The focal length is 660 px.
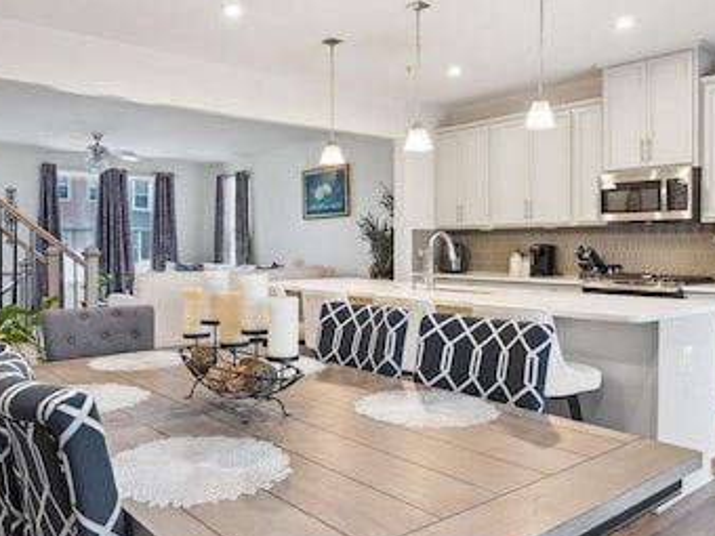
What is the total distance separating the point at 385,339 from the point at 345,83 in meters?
3.81

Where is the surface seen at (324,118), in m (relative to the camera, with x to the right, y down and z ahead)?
(-0.30, -1.33, 5.80)

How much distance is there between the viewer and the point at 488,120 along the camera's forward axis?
6095mm

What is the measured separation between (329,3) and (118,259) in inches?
282

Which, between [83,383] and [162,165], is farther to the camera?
[162,165]

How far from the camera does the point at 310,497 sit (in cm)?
119

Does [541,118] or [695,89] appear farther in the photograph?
[695,89]

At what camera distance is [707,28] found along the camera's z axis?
4.36 meters

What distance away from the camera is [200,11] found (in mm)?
3980

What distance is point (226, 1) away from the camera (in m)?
3.83

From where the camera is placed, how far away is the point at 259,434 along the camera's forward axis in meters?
1.57

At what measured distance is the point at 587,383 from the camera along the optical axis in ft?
9.60

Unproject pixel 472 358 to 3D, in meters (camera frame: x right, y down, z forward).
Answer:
(0.37, 0.29, 2.15)

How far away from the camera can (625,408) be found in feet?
10.1

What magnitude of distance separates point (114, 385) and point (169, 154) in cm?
854

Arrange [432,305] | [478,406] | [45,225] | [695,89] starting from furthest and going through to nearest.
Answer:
[45,225]
[695,89]
[432,305]
[478,406]

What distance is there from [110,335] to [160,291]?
10.1 feet

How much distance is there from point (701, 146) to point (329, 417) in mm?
4162

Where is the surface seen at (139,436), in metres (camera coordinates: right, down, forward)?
(-0.51, 0.39, 1.54)

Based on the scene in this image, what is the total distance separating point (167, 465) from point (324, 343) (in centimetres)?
144

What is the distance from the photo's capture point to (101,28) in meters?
4.25

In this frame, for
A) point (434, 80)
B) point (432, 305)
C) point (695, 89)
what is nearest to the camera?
point (432, 305)

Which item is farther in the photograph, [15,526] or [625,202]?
[625,202]
